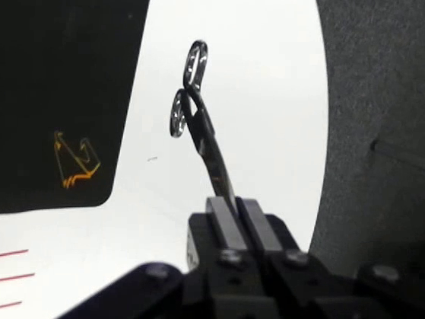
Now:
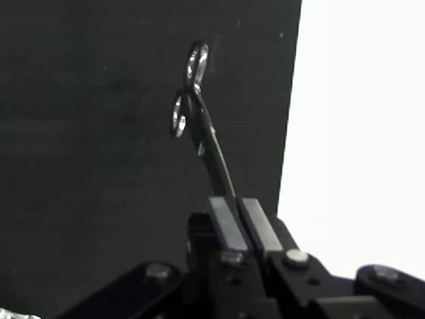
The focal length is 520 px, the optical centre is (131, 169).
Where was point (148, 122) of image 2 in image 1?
[13, 60]
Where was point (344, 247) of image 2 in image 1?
[182, 188]
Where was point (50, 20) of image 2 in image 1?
out of view
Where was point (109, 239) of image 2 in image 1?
out of view
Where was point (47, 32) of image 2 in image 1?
out of view
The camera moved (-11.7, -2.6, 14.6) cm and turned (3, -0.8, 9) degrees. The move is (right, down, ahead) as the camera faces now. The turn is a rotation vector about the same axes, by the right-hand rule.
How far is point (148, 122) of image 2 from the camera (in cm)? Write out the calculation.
Match in image 1: (13, 60)
Lens distortion: small
With the camera's turn undone = (13, 60) rotated by (-3, 0.8, -9) degrees = (8, 107)
Parallax in x = 8 - 148 = -140 px
Pixels from centre = 8 - 131 = -123 px
Depth = (focal length * move right - pixels from centre * move ahead) / parallax = (520 * (-11.7) - (-123) * 14.6) / (-140) = (-6084 - (-1795.8)) / (-140) = -4288.2 / (-140) = 30.6 cm
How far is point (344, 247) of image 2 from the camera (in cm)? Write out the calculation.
Match in image 1: (182, 188)
Lens distortion: small
With the camera's turn undone = (182, 188) rotated by (-3, 0.8, -9) degrees = (194, 206)
Parallax in x = 194 - 344 = -150 px
Pixels from centre = 194 - 131 = 63 px
Depth = (focal length * move right - pixels from centre * move ahead) / parallax = (520 * (-11.7) - 63 * 14.6) / (-150) = (-6084 - 919.8) / (-150) = -7003.8 / (-150) = 46.7 cm
